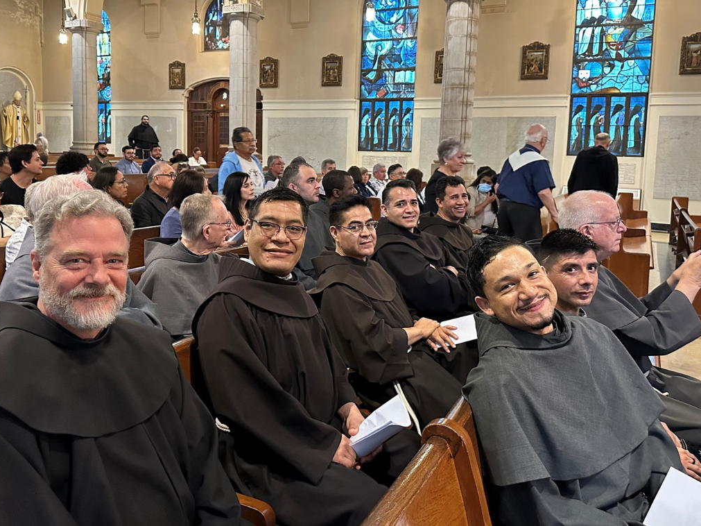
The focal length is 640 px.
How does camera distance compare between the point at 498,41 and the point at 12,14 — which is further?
the point at 12,14

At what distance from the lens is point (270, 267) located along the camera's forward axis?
8.17 ft

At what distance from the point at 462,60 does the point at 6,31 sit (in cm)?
1529

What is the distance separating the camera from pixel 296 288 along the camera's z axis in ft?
8.16

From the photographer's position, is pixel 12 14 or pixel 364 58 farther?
pixel 12 14

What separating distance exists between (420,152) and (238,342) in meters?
13.5

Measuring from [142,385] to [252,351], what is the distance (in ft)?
2.10

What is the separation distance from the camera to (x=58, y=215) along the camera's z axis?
5.25 ft

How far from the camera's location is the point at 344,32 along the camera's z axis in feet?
51.4

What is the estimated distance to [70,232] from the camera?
1.59 meters

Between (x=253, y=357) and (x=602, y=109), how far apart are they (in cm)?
1317

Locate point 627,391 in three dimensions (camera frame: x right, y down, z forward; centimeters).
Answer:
(90, 42, 209)

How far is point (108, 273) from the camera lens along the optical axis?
1.63 metres

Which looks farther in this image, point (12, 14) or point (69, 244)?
point (12, 14)

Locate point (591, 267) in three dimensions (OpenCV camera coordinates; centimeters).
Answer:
(99, 2, 263)

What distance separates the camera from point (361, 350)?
2895 mm

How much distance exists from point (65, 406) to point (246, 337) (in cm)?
88

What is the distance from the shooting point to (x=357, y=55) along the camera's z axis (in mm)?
15711

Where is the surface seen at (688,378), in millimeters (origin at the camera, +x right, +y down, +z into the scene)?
(1711, 584, 3228)

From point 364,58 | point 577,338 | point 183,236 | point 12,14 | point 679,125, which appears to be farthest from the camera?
point 12,14

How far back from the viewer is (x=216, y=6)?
17.5 meters

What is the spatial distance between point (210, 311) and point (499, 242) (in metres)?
1.06

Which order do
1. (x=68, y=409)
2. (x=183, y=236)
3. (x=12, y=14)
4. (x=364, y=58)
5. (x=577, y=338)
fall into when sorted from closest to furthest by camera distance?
(x=68, y=409), (x=577, y=338), (x=183, y=236), (x=364, y=58), (x=12, y=14)
